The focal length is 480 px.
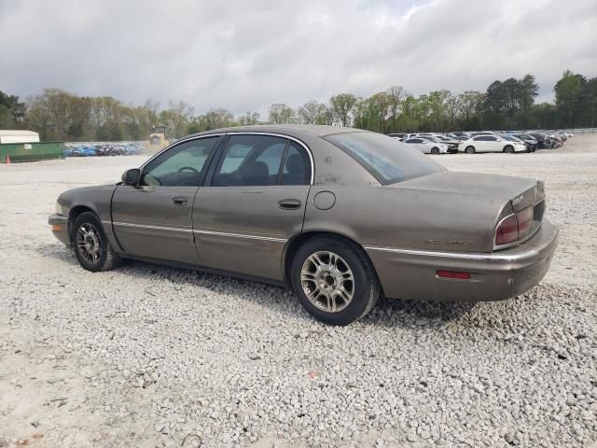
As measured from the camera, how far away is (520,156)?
29141mm

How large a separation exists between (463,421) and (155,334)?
2265 millimetres

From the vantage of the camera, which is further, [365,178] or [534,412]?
[365,178]

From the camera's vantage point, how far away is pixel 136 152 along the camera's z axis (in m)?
66.1

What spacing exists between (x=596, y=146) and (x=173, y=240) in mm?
47382

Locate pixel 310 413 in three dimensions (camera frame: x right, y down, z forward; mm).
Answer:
(64, 1030, 2631)

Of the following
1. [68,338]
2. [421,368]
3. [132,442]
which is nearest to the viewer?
[132,442]

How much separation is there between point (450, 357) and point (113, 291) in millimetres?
3154

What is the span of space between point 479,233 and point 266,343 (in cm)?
164

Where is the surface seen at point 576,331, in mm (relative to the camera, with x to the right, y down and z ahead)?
(1929, 749, 3354)

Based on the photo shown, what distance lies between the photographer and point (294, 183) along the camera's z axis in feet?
12.5

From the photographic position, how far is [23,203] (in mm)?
11656

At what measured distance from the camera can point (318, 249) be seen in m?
3.60

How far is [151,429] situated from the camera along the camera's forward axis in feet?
8.30

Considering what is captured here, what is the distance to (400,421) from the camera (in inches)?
99.4

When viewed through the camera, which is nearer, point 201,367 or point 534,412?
point 534,412

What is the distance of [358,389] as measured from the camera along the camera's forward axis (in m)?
2.83

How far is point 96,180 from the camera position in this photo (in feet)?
60.0

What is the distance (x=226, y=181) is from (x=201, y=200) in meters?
0.28

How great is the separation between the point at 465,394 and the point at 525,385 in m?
0.36

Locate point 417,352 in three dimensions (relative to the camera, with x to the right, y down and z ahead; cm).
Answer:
(80, 86, 324)

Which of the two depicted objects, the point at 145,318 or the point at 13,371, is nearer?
the point at 13,371

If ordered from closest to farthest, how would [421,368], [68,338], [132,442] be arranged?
[132,442] → [421,368] → [68,338]
